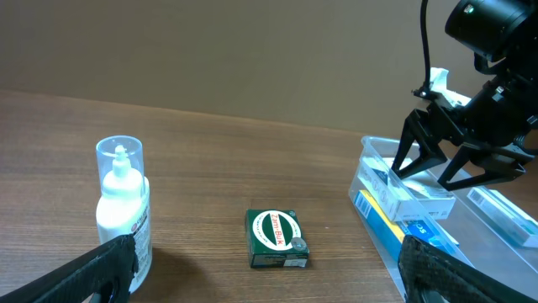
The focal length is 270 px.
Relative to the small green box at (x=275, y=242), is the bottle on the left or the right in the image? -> Left.
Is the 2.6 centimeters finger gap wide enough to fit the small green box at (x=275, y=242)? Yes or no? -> No.
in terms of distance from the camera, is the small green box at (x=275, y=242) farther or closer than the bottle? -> Farther.
